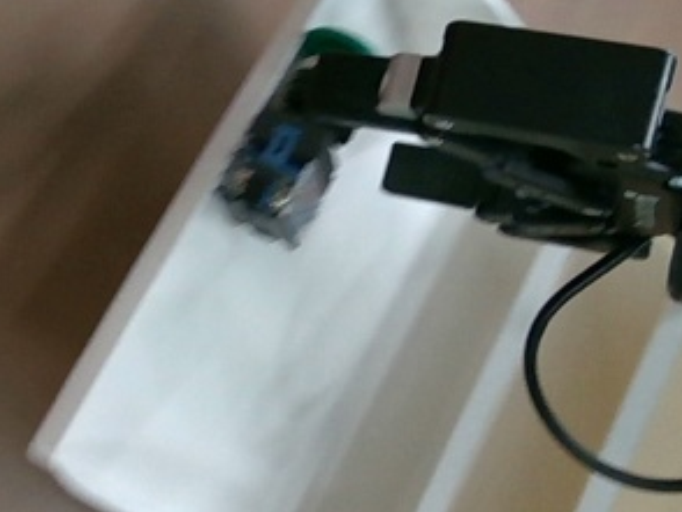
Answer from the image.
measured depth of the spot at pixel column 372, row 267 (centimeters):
47.8
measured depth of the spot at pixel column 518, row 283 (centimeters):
47.5
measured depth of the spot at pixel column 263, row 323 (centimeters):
41.4
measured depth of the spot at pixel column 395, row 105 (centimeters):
30.5
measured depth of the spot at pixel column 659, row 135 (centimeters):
29.4
